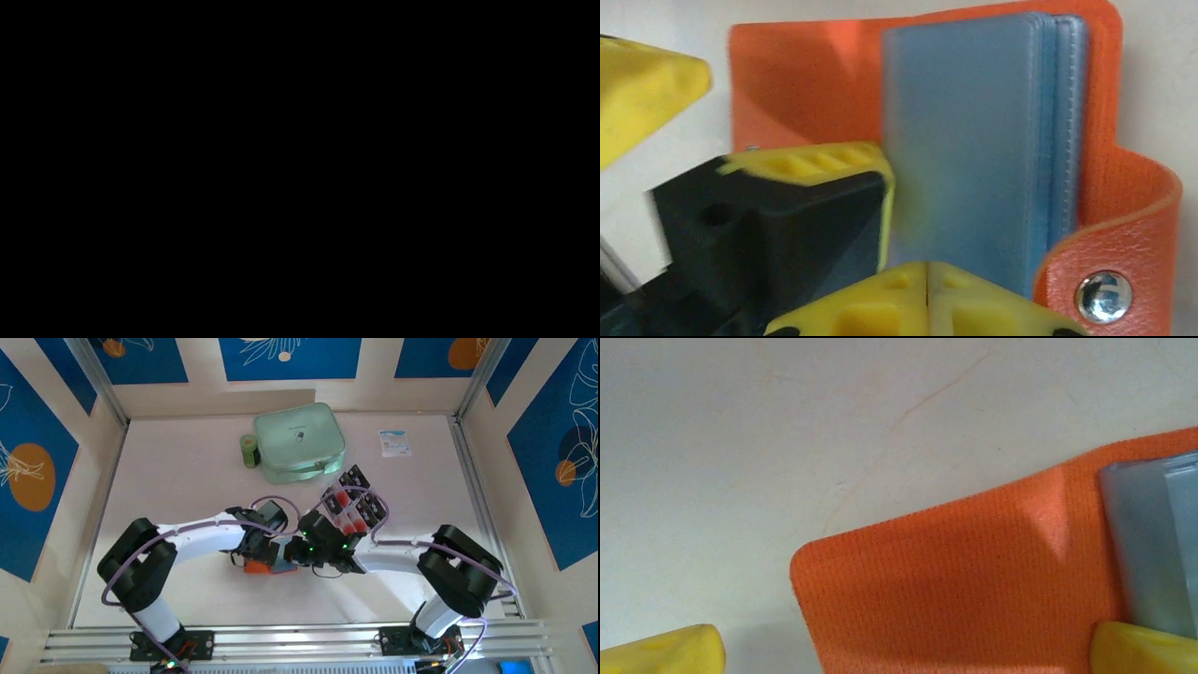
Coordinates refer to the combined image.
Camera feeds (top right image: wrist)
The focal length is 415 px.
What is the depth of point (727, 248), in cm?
7.2
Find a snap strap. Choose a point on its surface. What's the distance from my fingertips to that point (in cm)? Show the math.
Where the fingertips would meet: pixel (927, 282), depth ≈ 9.4 cm
Snap strap: pixel (1104, 295), depth ≈ 8.1 cm
Ahead = object depth - fingertip depth = 8.1 - 9.4 = -1.3 cm
Right of the fingertips ≈ 3.5 cm
Down from the fingertips ≈ -0.2 cm
Distance = sqrt(ahead^2 + right^2 + down^2) = sqrt((-1.3)^2 + 3.5^2 + (-0.2)^2) = 3.7 cm
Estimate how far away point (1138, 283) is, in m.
0.08
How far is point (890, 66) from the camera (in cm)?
12.0
